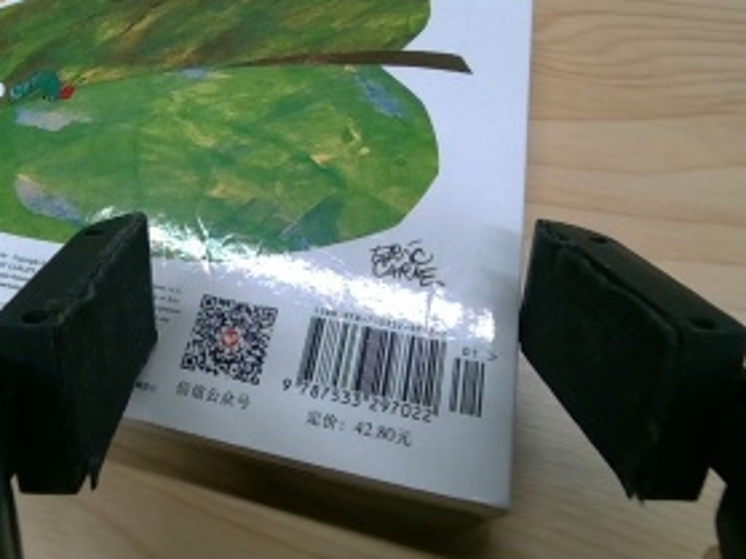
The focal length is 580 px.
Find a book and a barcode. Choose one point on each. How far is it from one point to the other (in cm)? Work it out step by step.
Book: at (52, 76), depth ~ 13.7 cm
Barcode: at (364, 359), depth ~ 9.1 cm
Offset across the image ~ 8.9 cm
Depth offset = 13.7 - 9.1 = 4.6 cm
Total distance = sqrt(offset across the image**2 + depth offset**2) = sqrt(8.9**2 + 4.6**2) = 10.0 cm
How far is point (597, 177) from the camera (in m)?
0.135
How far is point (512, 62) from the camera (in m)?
0.131
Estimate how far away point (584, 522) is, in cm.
10.0
